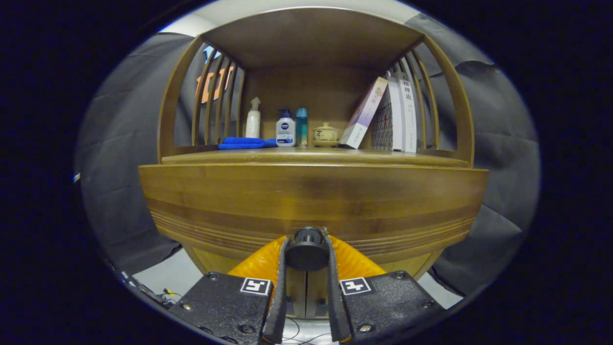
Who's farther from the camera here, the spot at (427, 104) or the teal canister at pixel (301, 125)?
The teal canister at pixel (301, 125)

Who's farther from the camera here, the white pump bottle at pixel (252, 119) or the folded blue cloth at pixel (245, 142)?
The white pump bottle

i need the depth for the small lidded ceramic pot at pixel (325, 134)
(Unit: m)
0.42 meters

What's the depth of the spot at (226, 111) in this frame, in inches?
16 inches

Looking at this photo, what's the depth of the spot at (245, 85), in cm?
47 centimeters

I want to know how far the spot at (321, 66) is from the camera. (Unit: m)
0.44 meters

